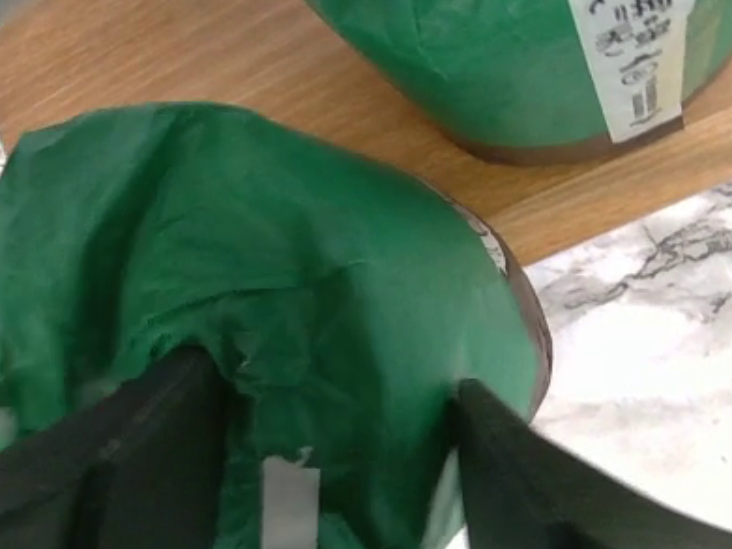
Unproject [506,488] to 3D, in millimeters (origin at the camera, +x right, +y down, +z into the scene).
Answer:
(17, 26, 89)

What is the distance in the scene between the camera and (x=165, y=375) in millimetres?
109

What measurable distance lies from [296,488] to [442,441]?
27 mm

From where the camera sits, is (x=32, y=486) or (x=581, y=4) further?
(x=581, y=4)

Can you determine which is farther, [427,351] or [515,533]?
[427,351]

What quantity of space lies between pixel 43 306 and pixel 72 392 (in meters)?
0.01

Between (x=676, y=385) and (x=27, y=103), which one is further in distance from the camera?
(x=27, y=103)

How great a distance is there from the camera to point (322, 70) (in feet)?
0.84

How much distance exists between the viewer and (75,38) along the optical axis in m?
0.29

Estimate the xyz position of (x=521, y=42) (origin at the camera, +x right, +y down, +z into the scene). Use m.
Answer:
(0.026, -0.039, 0.126)

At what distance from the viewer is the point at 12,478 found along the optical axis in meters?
0.08

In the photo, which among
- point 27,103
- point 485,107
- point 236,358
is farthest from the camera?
point 27,103

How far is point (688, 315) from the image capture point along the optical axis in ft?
0.78

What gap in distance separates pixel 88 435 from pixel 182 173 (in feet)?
0.15

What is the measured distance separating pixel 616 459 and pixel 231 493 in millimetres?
166

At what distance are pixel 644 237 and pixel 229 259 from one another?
0.17 meters

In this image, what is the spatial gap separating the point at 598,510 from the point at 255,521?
0.06 metres

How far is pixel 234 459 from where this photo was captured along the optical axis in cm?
12.0

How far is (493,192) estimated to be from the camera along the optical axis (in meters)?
0.24

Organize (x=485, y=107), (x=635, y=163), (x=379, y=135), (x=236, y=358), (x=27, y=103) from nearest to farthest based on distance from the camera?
(x=236, y=358)
(x=485, y=107)
(x=635, y=163)
(x=379, y=135)
(x=27, y=103)

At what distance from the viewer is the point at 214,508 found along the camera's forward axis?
0.372 ft

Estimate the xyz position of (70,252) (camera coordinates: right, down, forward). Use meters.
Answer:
(-0.046, -0.003, 0.115)

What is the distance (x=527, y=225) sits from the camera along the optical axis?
24.0 cm
